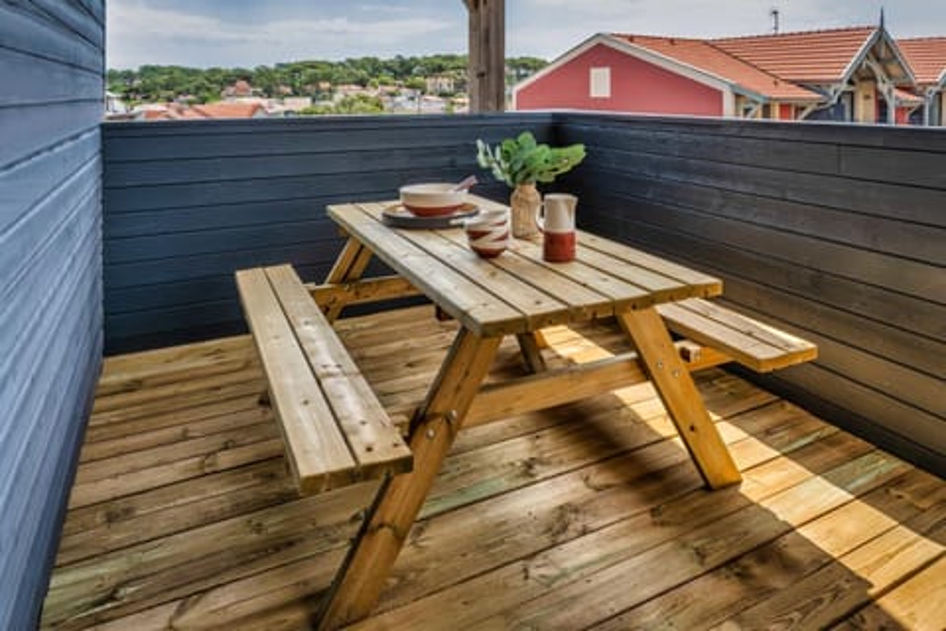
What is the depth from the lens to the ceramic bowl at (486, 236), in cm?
181.5
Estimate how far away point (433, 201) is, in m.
2.207
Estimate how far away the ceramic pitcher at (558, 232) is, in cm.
176.4
